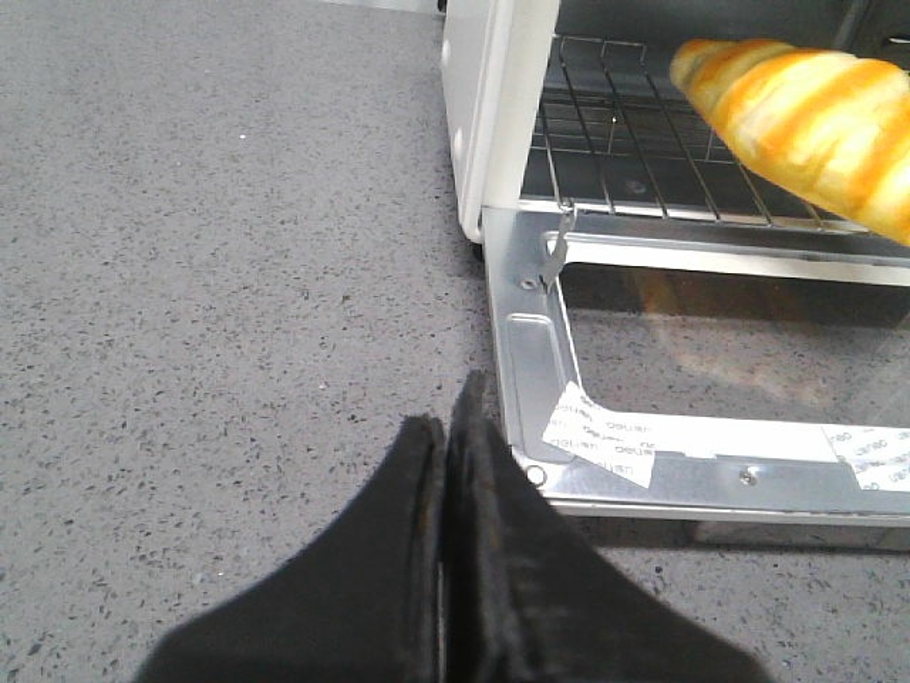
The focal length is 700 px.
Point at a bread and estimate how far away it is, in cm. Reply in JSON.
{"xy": [816, 120], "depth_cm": 28.9}
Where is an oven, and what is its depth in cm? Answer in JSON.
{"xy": [703, 333], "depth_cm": 34.6}
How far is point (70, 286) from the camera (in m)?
0.32
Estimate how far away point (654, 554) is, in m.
0.25
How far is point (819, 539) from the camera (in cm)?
25.7
